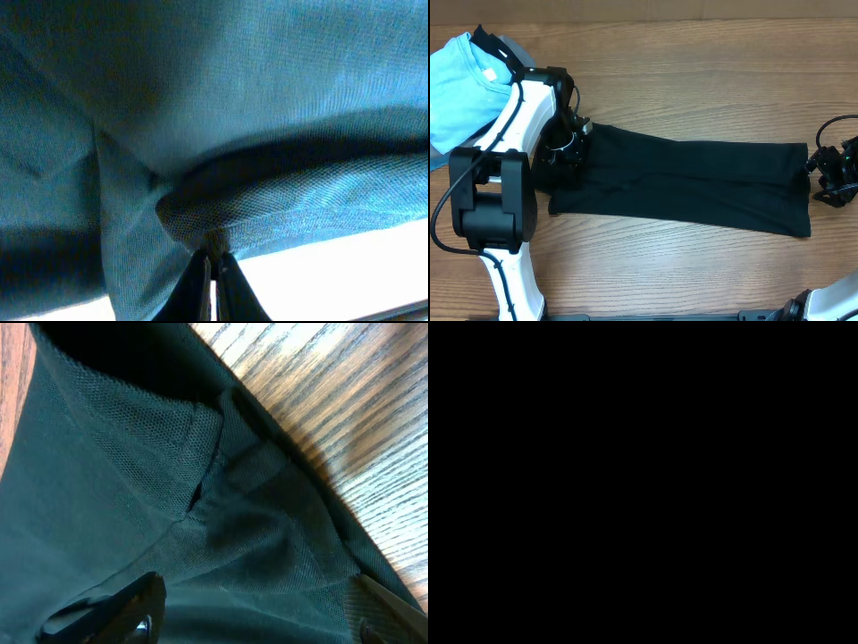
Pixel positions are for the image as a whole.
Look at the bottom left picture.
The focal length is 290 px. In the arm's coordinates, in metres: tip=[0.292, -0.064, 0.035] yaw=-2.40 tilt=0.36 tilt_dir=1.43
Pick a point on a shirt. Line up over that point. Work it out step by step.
Shirt: pixel (149, 484)
Going straight down, the gripper lands at: (275, 523)
Gap right in the picture ≈ -0.054 m
Gap up in the picture ≈ 0.011 m
Picture right, in the arm's axes = (cos(yaw), sin(yaw)) = (cos(-2.40), sin(-2.40)) = (-0.737, -0.675)
Picture up, in the arm's axes = (-sin(yaw), cos(yaw)) = (0.675, -0.737)
Move = gap right * picture right + gap up * picture up = -0.054 * (-0.737, -0.675) + 0.011 * (0.675, -0.737) = (0.047, 0.028) m
Target = tip + move = (0.292, -0.064) + (0.047, 0.028) = (0.339, -0.036) m
Length of the move = sqrt(0.047^2 + 0.028^2) = 0.055 m
Lined up to begin with (within 0.02 m)? 0.055 >= 0.02, so no
